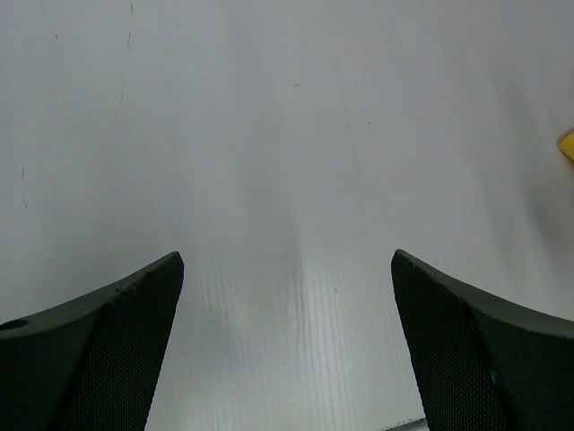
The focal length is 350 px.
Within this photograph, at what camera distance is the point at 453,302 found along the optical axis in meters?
0.10

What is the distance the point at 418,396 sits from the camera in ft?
0.85

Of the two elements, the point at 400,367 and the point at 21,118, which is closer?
the point at 21,118

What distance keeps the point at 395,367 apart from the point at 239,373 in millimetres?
116

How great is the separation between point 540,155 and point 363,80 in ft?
0.68

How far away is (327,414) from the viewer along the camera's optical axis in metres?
0.24

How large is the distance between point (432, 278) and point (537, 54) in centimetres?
41.1

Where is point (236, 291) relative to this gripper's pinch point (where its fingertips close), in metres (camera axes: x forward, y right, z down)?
(0.084, -0.034, 0.031)

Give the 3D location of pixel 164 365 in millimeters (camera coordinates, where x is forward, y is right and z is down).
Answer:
(212, -77, 89)

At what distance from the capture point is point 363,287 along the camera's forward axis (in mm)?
263

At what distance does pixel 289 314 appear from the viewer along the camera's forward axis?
242 millimetres

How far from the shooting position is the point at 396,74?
1.034 ft

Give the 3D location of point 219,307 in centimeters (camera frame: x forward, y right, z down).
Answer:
(22.9, -4.6, 5.8)

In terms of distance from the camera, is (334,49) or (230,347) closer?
(230,347)

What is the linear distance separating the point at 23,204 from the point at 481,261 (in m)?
0.34

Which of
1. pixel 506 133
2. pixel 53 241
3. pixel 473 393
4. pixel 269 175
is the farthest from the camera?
pixel 506 133

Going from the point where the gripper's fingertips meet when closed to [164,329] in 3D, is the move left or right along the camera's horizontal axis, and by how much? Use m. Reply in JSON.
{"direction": "left", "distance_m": 0.045}

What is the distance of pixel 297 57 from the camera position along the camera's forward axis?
28.7cm

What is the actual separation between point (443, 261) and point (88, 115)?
0.29 meters

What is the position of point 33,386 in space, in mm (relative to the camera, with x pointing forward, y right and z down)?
(64, -47, 31)

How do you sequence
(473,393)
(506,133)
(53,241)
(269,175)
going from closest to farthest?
(473,393) < (53,241) < (269,175) < (506,133)

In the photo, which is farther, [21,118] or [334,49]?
[334,49]

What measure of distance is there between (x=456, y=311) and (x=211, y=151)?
0.20 meters

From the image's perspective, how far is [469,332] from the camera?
3.42 inches

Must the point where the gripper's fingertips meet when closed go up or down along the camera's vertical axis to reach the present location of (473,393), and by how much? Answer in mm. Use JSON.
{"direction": "down", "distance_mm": 25}

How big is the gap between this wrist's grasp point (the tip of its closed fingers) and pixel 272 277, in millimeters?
97

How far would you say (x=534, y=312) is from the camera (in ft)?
0.28
